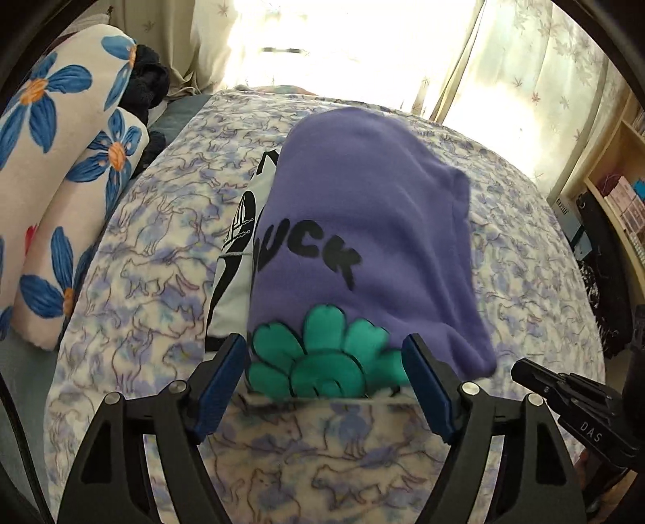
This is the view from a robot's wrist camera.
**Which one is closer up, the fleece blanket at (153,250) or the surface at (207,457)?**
The surface at (207,457).

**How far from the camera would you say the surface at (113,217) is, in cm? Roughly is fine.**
About 39 cm.

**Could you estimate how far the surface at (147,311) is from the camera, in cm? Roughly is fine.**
About 32 cm.

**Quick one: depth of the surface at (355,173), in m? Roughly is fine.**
About 0.17 m.

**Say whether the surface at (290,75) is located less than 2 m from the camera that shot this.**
Yes.

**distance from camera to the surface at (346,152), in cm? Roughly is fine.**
About 18 cm.

